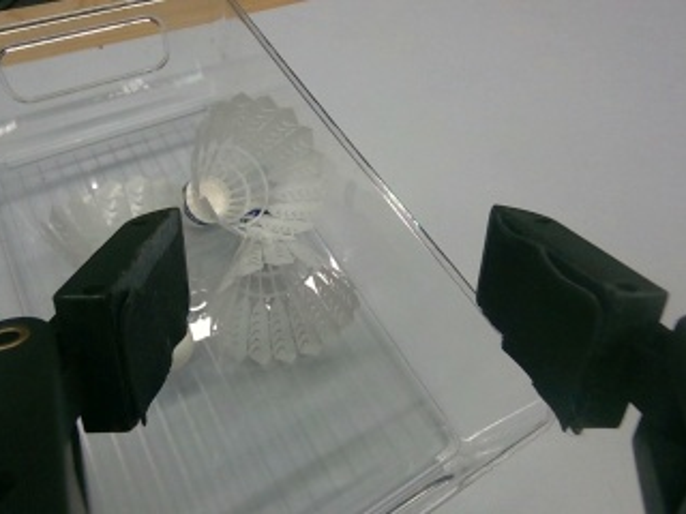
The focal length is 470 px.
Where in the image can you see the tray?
(404, 225)

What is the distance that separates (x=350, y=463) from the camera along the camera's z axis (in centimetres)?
20.2

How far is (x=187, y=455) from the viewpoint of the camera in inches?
7.53

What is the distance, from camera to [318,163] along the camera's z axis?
214 mm

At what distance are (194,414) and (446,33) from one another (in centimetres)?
36.1

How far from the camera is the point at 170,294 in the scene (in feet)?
0.30

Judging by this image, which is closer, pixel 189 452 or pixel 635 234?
pixel 189 452

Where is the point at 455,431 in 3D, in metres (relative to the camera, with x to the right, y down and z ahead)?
(0.051, 0.081, 0.219)

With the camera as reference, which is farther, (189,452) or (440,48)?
(440,48)

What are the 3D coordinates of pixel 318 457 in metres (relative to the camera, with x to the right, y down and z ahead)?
(-0.011, 0.087, 0.201)

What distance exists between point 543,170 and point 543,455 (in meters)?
0.19

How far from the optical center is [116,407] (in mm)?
73

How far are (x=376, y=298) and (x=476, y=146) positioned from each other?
5.75 inches

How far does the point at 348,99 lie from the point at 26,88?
21.6 centimetres

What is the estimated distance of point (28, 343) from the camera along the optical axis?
0.07m

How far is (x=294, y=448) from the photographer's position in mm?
201

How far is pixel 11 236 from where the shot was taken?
229mm

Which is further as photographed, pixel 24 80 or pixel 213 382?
pixel 24 80
